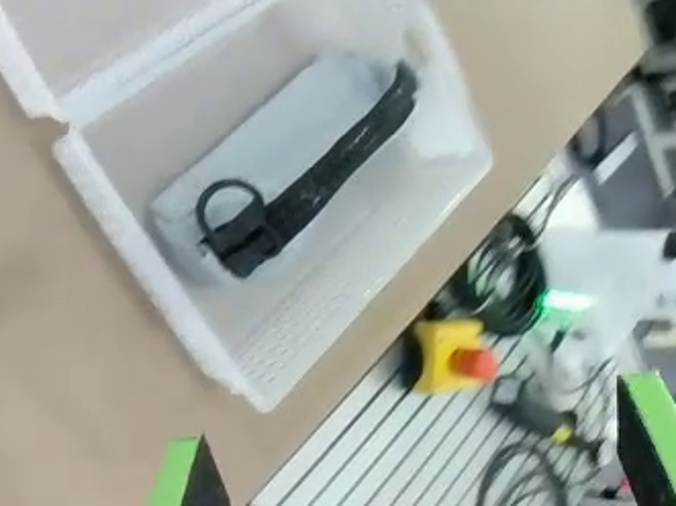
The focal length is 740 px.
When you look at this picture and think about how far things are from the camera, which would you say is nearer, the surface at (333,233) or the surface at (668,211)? Looking at the surface at (333,233) and the surface at (668,211), the camera sits closer to the surface at (333,233).
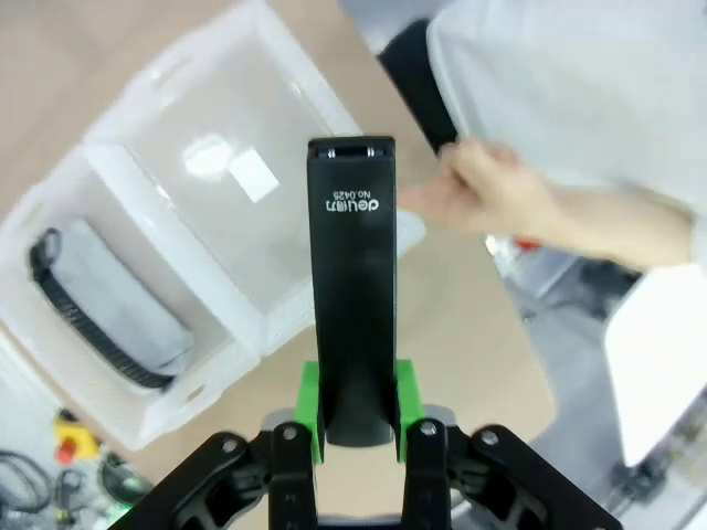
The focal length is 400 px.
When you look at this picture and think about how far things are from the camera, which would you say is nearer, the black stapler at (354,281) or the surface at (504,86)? Looking at the black stapler at (354,281) and the surface at (504,86), the camera sits closer to the black stapler at (354,281).
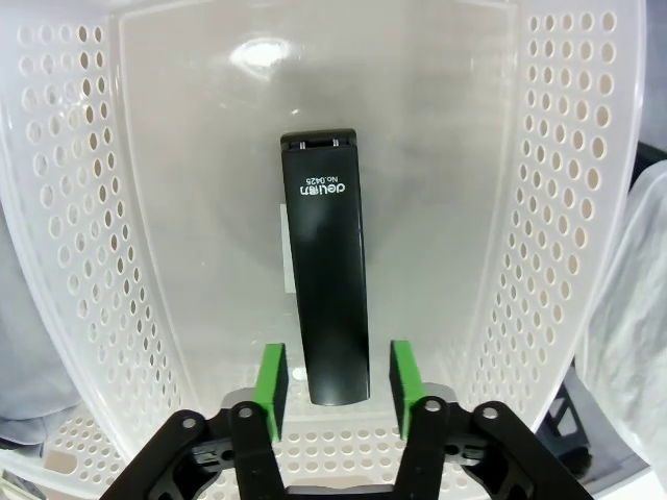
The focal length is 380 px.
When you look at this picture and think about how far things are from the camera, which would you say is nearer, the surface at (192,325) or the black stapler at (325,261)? Looking at the surface at (192,325) and the black stapler at (325,261), the camera sits closer to the black stapler at (325,261).
